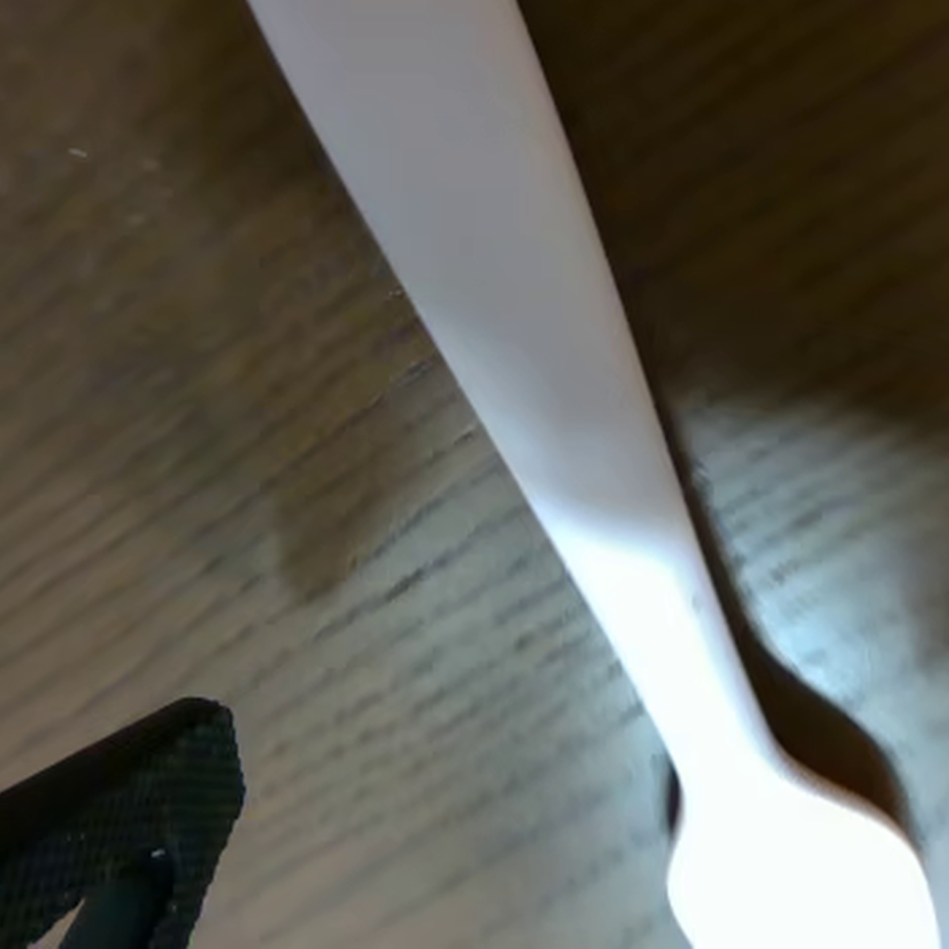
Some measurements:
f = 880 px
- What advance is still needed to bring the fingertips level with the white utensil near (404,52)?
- 18 mm
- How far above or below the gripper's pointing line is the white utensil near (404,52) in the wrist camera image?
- up by 72 mm
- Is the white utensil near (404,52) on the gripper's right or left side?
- left
